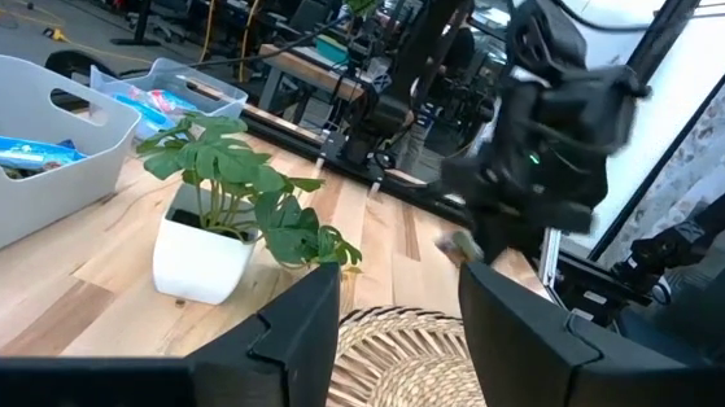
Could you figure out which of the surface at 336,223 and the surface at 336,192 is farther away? The surface at 336,192
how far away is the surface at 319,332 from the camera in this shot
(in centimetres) Approx. 7.8 cm
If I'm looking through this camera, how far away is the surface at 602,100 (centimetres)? Approx. 35.5 cm
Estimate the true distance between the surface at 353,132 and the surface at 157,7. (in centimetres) Approx. 362.3 cm
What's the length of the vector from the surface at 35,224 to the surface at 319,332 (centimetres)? Approx. 33.0 cm
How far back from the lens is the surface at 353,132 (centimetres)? Approx. 75.3 cm
